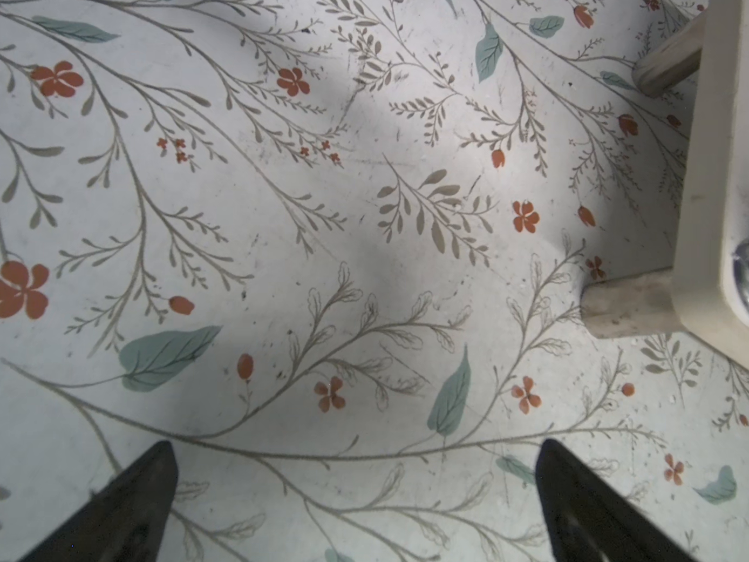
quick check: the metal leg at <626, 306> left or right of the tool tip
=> right
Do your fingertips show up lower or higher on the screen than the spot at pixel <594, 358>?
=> lower
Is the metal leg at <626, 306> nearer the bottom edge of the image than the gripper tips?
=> no
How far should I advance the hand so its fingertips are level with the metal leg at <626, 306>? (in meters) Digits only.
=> 0.067
